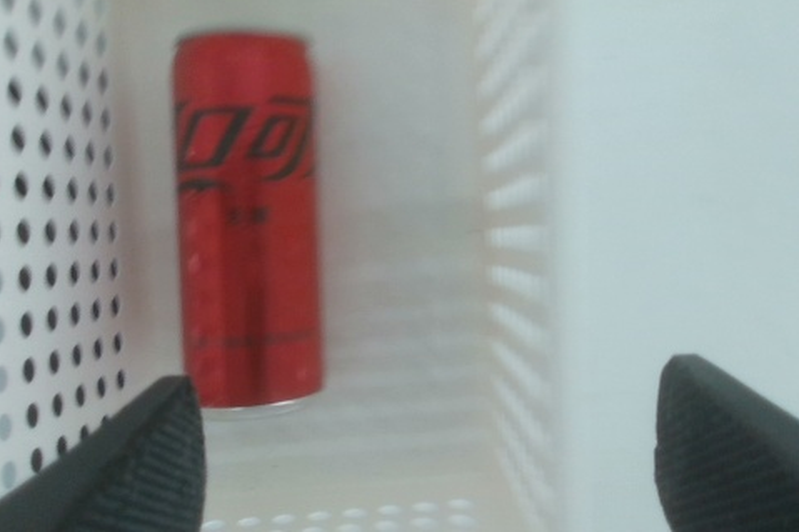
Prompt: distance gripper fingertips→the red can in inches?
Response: Roughly 6.3 inches.

